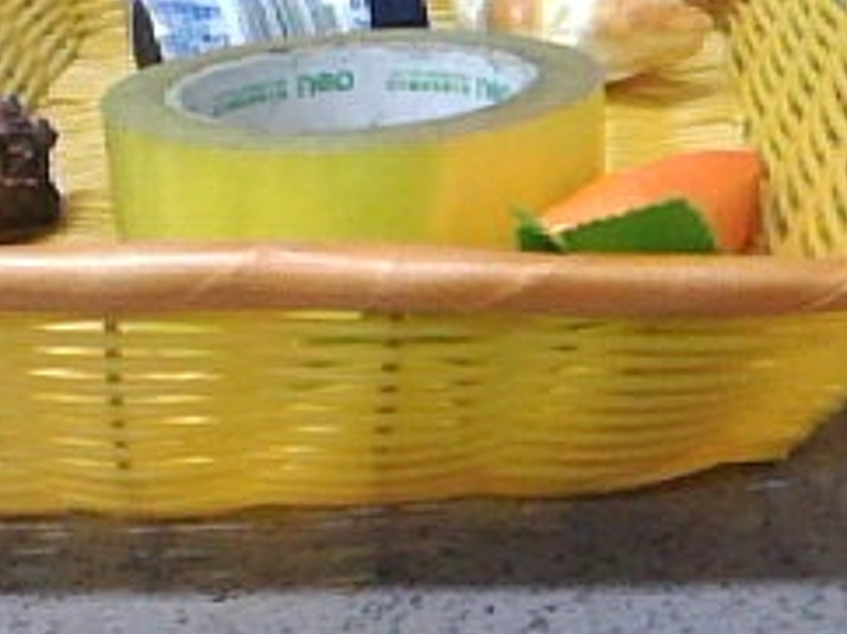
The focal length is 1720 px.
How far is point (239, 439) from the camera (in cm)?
30.8
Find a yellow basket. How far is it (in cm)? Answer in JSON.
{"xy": [78, 369], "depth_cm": 29.3}
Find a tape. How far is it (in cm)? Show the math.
Location: (404, 134)
Endpoints: (105, 130), (599, 143)
Size in the image = sqrt((599 - 105)^2 + (143 - 130)^2) = 494 px
True size ≈ 10.3 cm
Depth = focal length * true size / size in the image = 1720 * 10.3 / 494 = 35.9 cm
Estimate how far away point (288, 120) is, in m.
0.419
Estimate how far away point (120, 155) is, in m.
0.365
